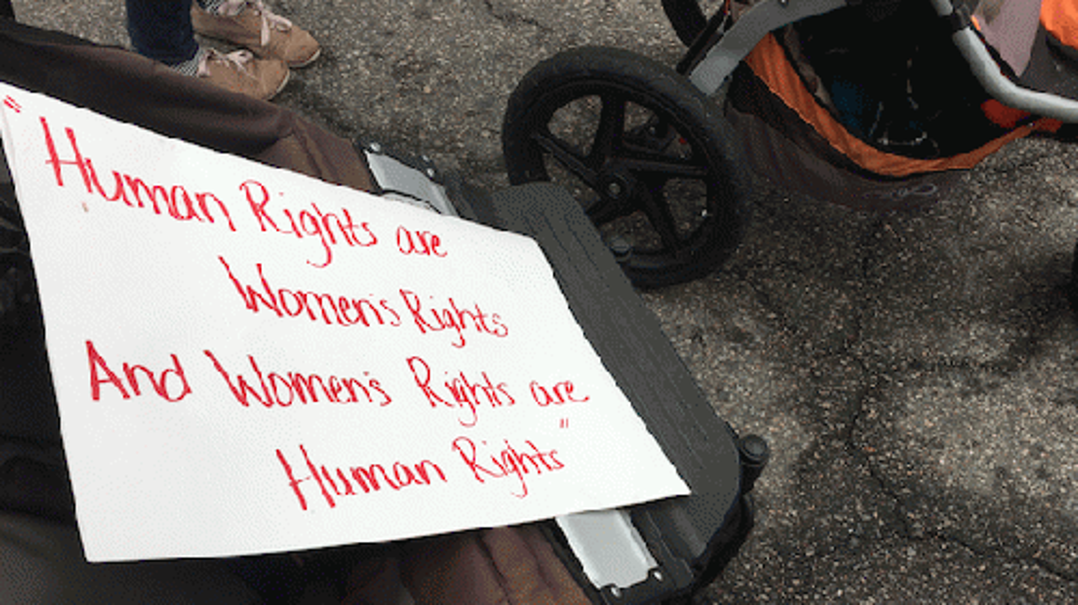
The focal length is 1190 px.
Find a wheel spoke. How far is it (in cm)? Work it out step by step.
Position in the image: (664, 167)
Edge pixels: (618, 158), (707, 171)
Size in pixels = √((707 − 618)² + (171 − 158)²) = 90 px
Physical size ≈ 14.2 cm
Depth = focal length × physical size / size in pixels = 1190 × 14.2 / 90 = 187.8 cm
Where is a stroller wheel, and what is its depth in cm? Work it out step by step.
Position in the image: (629, 158)
Edge pixels: (534, 68), (729, 251)
Size in pixels = √((729 − 534)² + (251 − 68)²) = 267 px
Physical size ≈ 43.7 cm
Depth = focal length × physical size / size in pixels = 1190 × 43.7 / 267 = 194.8 cm
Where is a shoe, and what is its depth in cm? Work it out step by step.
Position in the image: (245, 72)
Edge pixels: (199, 63), (286, 83)
Size in pixels = √((286 − 199)² + (83 − 63)²) = 89 px
Physical size ≈ 17.1 cm
Depth = focal length × physical size / size in pixels = 1190 × 17.1 / 89 = 228.6 cm
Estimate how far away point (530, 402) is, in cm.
129.4
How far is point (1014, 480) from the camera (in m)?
1.90
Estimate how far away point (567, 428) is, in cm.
129.6
